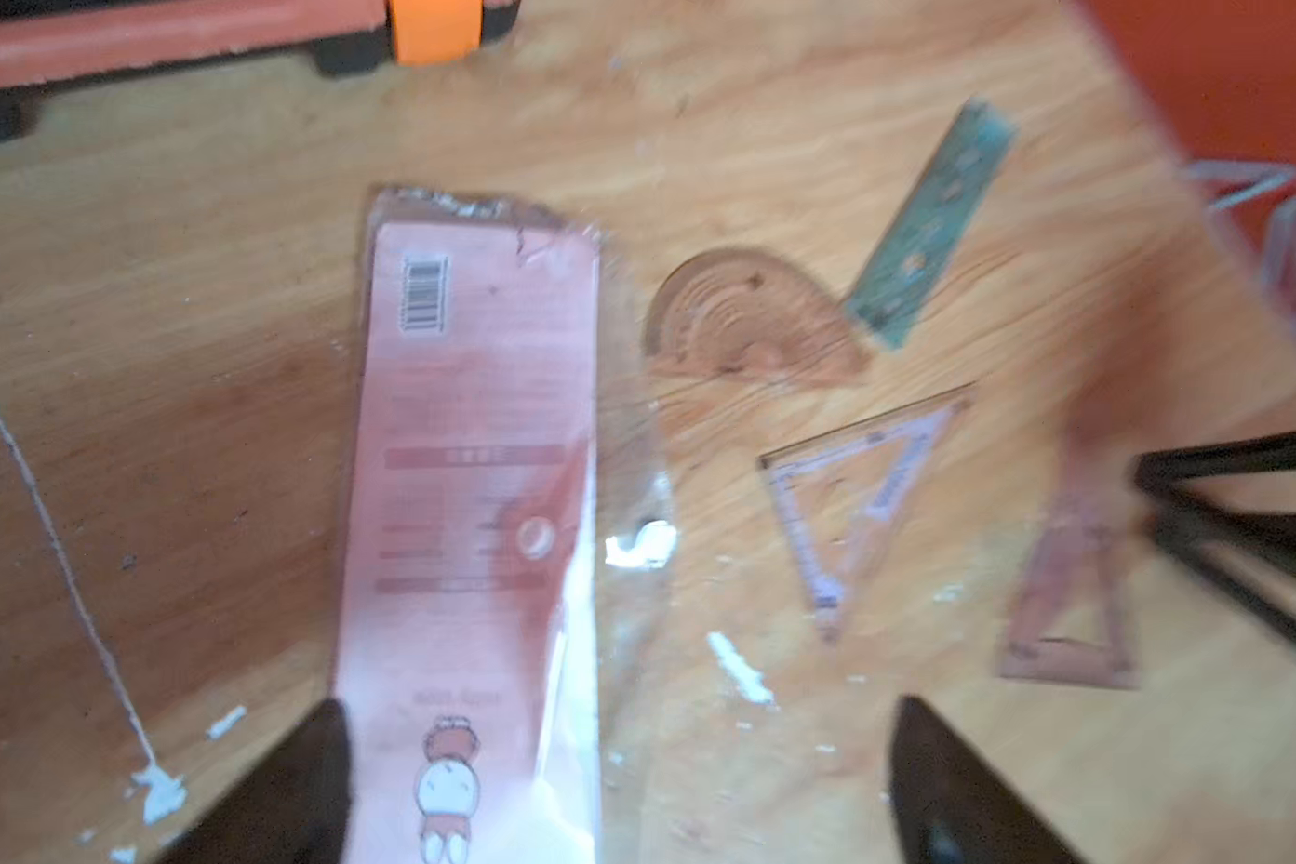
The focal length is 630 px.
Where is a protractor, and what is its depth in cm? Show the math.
Position in the image: (750, 320)
Endpoints: (755, 381), (763, 250)
Size in pixels = sqrt((763 - 755)**2 + (381 - 250)**2) = 131 px
Real size ~ 5.2 cm
Distance = focal length * real size / size in pixels = 630 * 5.2 / 131 = 25.0 cm
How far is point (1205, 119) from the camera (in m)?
0.39
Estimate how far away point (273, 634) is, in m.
0.18
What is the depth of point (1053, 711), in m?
0.23
